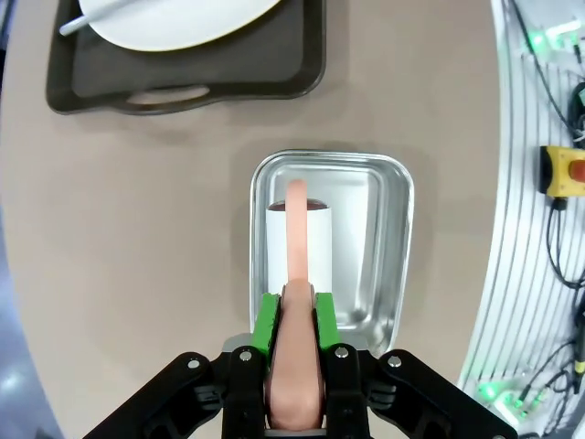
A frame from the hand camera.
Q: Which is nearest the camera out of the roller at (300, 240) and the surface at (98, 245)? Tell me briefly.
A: It's the roller at (300, 240).
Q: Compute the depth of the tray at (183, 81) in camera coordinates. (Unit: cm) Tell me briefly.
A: Maybe 28.6 cm.
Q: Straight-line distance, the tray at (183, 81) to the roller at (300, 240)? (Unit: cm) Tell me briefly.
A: Roughly 21.3 cm.
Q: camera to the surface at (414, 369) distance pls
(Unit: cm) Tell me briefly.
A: The camera is 9.8 cm from the surface at (414, 369).
